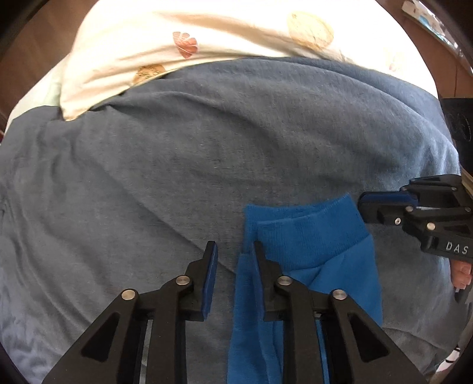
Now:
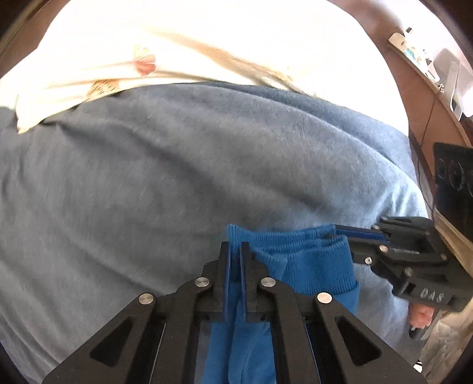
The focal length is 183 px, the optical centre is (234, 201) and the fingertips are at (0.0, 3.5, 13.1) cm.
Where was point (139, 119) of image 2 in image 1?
[191, 88]
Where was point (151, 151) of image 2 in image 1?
[207, 110]
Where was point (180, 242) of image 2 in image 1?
[239, 191]
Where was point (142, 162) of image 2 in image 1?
[199, 119]
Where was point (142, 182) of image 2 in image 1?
[201, 136]
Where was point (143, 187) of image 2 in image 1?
[202, 140]
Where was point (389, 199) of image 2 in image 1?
[428, 153]
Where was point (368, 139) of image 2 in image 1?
[400, 98]
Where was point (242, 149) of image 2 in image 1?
[288, 103]
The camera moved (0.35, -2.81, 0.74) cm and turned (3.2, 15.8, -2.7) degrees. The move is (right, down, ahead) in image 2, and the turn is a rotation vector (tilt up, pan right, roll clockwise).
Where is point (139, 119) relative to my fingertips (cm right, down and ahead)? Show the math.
Match in image 1: (191, 88)
Lens distortion: too large to triangulate
Estimated depth ~ 11.5 cm
Right of the camera ~ -7.2 cm
Down from the camera ~ -6.2 cm
From the fingertips = (right, down, depth) - fingertips = (-7.2, -6.2, 11.5) - (0.0, 3.5, 13.1) = (-7.2, -9.7, -1.6) cm
Between the fingers? no
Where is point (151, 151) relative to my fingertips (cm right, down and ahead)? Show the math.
Match in image 1: (207, 110)
Lens distortion: too large to triangulate
Estimated depth ~ 11.7 cm
Right of the camera ~ -5.9 cm
Down from the camera ~ -3.6 cm
From the fingertips = (right, down, depth) - fingertips = (-5.9, -3.6, 11.7) - (0.0, 3.5, 13.1) = (-5.9, -7.1, -1.4) cm
Between the fingers? no
